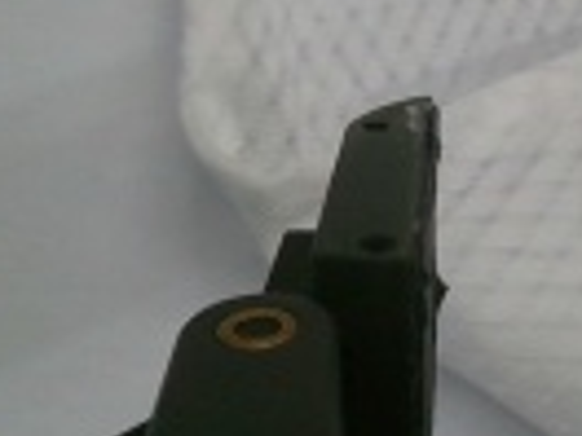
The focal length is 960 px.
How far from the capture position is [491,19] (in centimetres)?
18.9

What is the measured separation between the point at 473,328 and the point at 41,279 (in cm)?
6.7

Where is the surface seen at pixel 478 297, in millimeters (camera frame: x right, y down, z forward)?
(31, 13, 157)

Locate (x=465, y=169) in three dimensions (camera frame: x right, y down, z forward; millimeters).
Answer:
(31, -9, 166)

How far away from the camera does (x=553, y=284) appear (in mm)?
159

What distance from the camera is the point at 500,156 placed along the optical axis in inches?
6.61

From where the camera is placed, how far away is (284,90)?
0.173 metres

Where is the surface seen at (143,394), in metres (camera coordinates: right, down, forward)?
(-0.021, 0.026, 0.151)

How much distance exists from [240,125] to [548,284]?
0.059 meters

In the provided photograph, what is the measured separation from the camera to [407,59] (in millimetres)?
182

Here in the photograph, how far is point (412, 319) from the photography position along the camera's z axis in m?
0.079

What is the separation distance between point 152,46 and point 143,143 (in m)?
0.019

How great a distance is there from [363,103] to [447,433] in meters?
0.061

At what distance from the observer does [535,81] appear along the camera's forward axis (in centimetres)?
17.6

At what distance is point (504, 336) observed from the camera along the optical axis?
15.5 centimetres

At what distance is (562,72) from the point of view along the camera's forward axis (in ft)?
0.584
